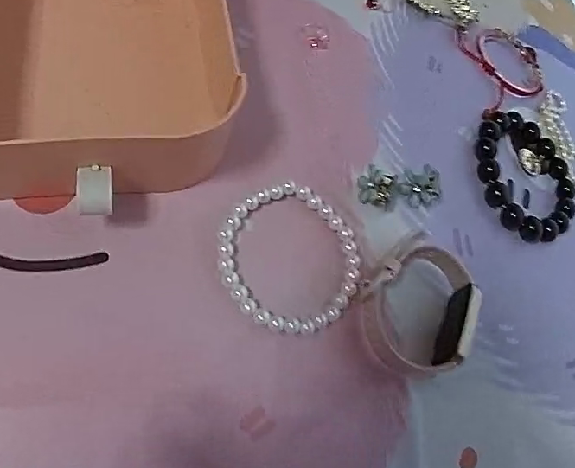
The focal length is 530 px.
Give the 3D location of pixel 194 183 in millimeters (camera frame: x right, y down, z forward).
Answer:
(-44, -25, 255)

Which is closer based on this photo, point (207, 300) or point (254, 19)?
point (207, 300)

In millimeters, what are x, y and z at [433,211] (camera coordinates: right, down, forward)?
(83, -15, 296)

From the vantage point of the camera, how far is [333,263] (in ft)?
0.865

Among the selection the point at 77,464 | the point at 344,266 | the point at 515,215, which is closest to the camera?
the point at 77,464

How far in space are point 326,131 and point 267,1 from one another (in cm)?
10.2

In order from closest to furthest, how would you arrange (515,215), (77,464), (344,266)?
(77,464) → (344,266) → (515,215)

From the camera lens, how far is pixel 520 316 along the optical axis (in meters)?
0.291

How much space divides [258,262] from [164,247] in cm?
4.5

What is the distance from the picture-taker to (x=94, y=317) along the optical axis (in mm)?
219

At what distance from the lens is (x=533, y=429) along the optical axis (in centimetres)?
26.9

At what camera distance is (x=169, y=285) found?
23.5cm

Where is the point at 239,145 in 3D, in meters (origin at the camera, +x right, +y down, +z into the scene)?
(-0.023, -0.046, 0.273)

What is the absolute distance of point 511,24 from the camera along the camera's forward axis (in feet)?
1.322

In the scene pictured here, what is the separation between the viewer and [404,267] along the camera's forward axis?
276 mm

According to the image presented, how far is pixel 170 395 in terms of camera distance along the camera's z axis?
0.217m

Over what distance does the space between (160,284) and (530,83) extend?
323mm

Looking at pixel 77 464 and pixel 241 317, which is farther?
pixel 241 317

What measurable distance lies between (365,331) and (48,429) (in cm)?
15.4

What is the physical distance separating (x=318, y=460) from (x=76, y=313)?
0.420 ft

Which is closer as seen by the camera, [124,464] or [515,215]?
[124,464]

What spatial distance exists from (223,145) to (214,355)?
9.5 centimetres

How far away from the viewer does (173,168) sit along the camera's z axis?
0.764 feet
